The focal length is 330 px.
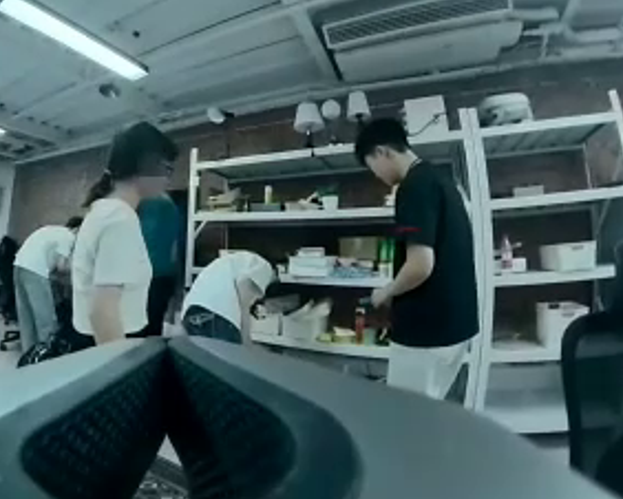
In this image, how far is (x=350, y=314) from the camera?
2.68 meters

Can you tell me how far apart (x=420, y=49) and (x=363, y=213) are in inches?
49.30

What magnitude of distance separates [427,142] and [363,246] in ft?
2.58

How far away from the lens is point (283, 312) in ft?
8.13

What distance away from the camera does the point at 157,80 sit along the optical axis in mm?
2804

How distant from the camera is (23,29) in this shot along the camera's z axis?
148.7 centimetres

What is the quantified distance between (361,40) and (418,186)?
1385 millimetres

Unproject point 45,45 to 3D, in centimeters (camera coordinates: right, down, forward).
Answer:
(-202.0, -163.5, 171.8)

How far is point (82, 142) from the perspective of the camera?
3.55 meters

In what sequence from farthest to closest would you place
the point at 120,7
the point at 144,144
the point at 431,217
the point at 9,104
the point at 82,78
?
1. the point at 9,104
2. the point at 82,78
3. the point at 120,7
4. the point at 431,217
5. the point at 144,144

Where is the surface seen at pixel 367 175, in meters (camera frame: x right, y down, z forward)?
(0.466, -0.574, 2.775)

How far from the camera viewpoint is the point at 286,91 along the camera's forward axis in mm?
2873

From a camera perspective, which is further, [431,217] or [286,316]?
[286,316]

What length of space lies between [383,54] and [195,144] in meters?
2.06

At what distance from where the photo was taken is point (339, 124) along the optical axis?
2422mm

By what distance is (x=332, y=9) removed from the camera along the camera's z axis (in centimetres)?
211.1

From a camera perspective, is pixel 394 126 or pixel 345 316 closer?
pixel 394 126

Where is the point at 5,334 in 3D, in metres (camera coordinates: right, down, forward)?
(-2.928, 1.079, 2.435)

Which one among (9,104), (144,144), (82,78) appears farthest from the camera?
(9,104)

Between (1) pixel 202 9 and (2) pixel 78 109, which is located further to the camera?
(2) pixel 78 109

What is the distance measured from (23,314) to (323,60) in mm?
3250

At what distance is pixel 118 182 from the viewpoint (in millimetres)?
846

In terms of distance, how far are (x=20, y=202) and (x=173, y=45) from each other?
413.5cm
